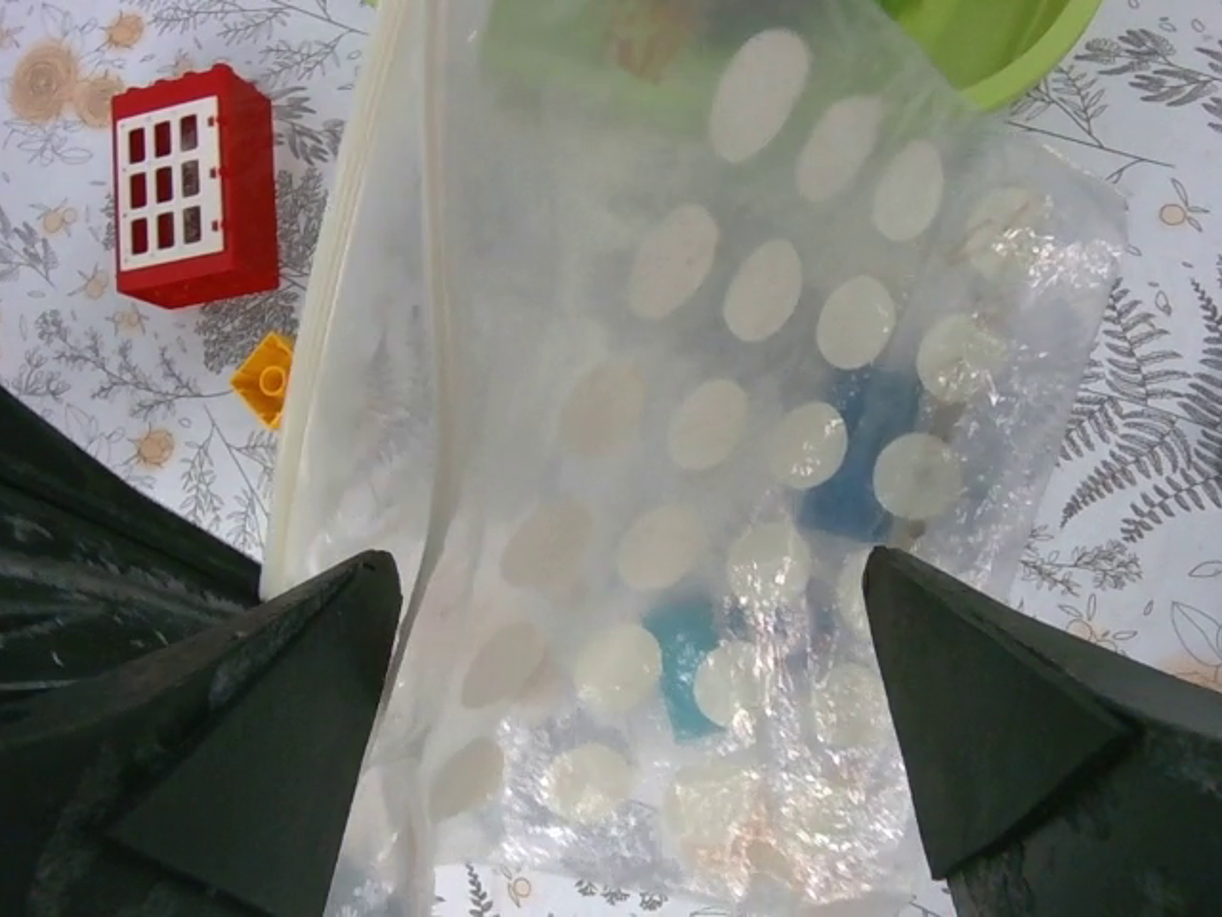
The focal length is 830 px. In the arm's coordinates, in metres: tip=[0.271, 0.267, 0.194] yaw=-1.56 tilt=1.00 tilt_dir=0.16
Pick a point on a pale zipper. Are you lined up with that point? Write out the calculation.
Pale zipper: at (329, 363)
Spot straight below the gripper: (745, 561)
Gap right in the picture ≈ -0.041 m
Gap up in the picture ≈ 0.033 m
Picture right, in the arm's axes = (cos(yaw), sin(yaw)) = (cos(-1.56), sin(-1.56)) = (0.011, -1.000)
Picture up, in the arm's axes = (-sin(yaw), cos(yaw)) = (1.000, 0.011)
Move = gap right × picture right + gap up × picture up = -0.041 × (0.011, -1.000) + 0.033 × (1.000, 0.011) = (0.033, 0.041) m
New position = tip + move = (0.271, 0.267) + (0.033, 0.041) = (0.304, 0.308) m
Length of the move = √(0.033² + 0.041²) = 0.053 m
Lined up (within 0.02 m)? 0.053 ≥ 0.02, so no
